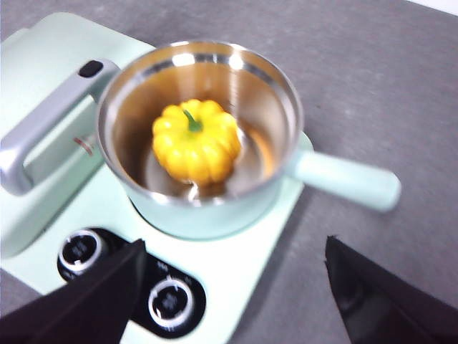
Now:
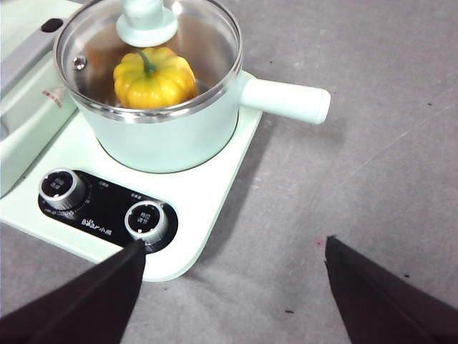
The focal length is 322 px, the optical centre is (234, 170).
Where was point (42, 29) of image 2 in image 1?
[80, 73]
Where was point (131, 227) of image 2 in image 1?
[154, 311]
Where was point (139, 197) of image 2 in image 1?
[166, 269]
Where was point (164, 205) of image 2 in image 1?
[193, 283]
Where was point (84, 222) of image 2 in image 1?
hidden
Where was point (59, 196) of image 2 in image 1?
[80, 263]
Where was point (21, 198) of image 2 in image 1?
[39, 258]
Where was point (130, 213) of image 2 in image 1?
[155, 294]
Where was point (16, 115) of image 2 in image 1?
[43, 165]
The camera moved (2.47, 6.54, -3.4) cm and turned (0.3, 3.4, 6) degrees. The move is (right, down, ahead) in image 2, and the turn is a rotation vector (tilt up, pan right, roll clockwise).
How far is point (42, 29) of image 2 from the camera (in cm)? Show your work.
Same point in image 1: (80, 73)
Lens distortion: small
With the camera's turn undone = (80, 73) rotated by (-0.3, -3.4, -6) degrees = (46, 90)
Shift in y = 90 - 29 = 61 px
Pixels from centre = 90 - 170 = -80 px
Depth = (focal length * move down - pixels from centre * move ahead) / shift = (322 * 6.54 - (-80) * (-3.4)) / 61 = (2105.88 - 272) / 61 = 1833.88 / 61 = 30.1 cm
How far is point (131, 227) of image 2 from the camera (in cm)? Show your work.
Same point in image 1: (154, 311)
Lens distortion: small
With the camera's turn undone = (154, 311) rotated by (-0.3, -3.4, -6) degrees = (149, 324)
Shift in y = 324 - 227 = 97 px
Pixels from centre = 324 - 170 = 154 px
Depth = (focal length * move down - pixels from centre * move ahead) / shift = (322 * 6.54 - 154 * (-3.4)) / 97 = (2105.88 - (-523.6)) / 97 = 2629.48 / 97 = 27.1 cm
